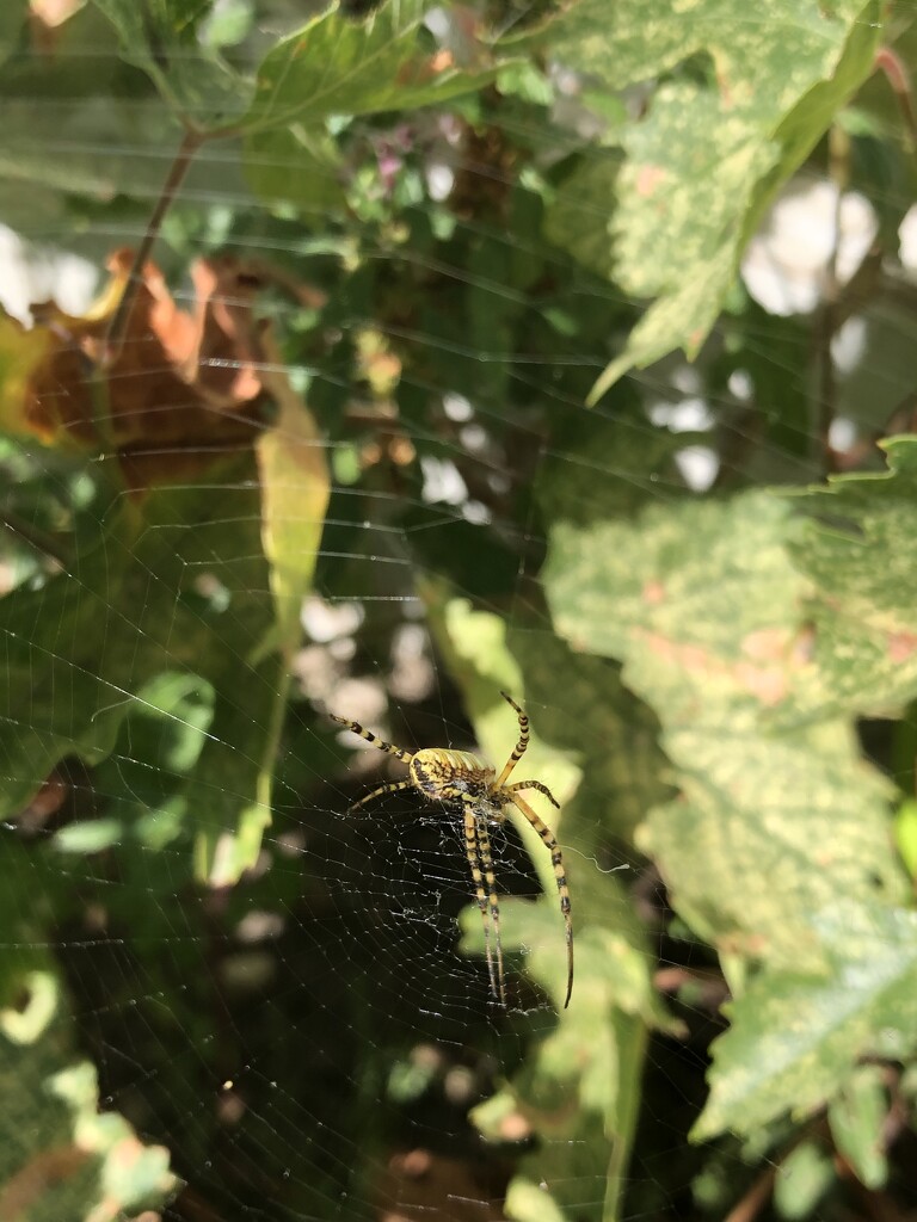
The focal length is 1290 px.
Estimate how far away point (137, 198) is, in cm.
26.1
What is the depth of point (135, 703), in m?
0.251
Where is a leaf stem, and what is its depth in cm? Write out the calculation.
Position in the image: (148, 244)
Edge pixels: (106, 363), (192, 134)
Span in pixels = sqrt((192 - 106)^2 + (363 - 134)^2) = 245 px
True span: about 4.6 cm
Distance from the camera = focal length * true span / span in pixels = 1290 * 4.6 / 245 = 24.2 cm
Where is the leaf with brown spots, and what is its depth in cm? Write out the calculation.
Position in the image: (731, 716)
Edge pixels: (651, 511), (816, 955)
Span in pixels = sqrt((816 - 651)^2 + (955 - 511)^2) = 474 px
True span: about 9.1 cm
Distance from the camera = focal length * true span / span in pixels = 1290 * 9.1 / 474 = 24.8 cm
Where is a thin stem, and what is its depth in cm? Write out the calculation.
Position in the image: (831, 300)
Edge pixels: (826, 470), (838, 129)
Span in pixels = sqrt((838 - 826)^2 + (470 - 129)^2) = 341 px
True span: about 7.3 cm
Distance from the camera = focal length * true span / span in pixels = 1290 * 7.3 / 341 = 27.6 cm
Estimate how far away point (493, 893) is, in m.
0.297
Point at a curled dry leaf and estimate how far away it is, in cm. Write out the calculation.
Position in the image: (149, 372)
Edge pixels: (2, 407), (257, 349)
Span in pixels = sqrt((257 - 2)^2 + (407 - 349)^2) = 262 px
True span: about 5.0 cm
Distance from the camera = focal length * true span / span in pixels = 1290 * 5.0 / 262 = 24.6 cm
